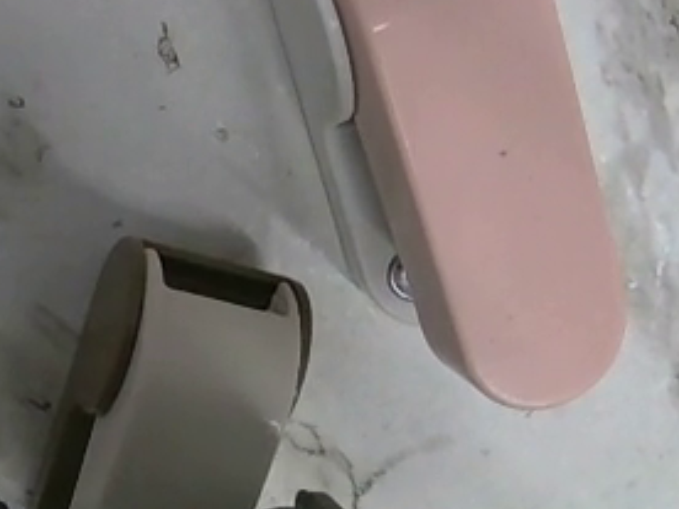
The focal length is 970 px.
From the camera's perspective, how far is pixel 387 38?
0.370ft

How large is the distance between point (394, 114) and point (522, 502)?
3.93 inches

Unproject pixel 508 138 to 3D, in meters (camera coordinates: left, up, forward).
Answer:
(-0.019, 0.013, 0.117)

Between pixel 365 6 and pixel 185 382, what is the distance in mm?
47

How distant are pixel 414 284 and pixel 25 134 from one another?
0.190ft

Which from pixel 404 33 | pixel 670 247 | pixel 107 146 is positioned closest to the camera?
pixel 404 33

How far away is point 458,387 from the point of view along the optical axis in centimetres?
17.2

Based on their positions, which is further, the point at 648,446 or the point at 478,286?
the point at 648,446

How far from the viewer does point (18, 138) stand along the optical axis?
0.442 ft

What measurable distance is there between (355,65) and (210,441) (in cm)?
4.8

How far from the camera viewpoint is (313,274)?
6.14 inches

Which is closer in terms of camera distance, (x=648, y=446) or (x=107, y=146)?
(x=107, y=146)

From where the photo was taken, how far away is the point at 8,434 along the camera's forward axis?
15.0 cm

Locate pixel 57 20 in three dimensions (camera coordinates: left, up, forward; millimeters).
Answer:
(38, 31, 131)

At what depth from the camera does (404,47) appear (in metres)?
0.113

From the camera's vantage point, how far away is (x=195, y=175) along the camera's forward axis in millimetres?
145

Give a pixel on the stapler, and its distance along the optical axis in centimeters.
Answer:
[466,134], 11.6 centimeters

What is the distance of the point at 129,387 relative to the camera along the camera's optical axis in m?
0.115
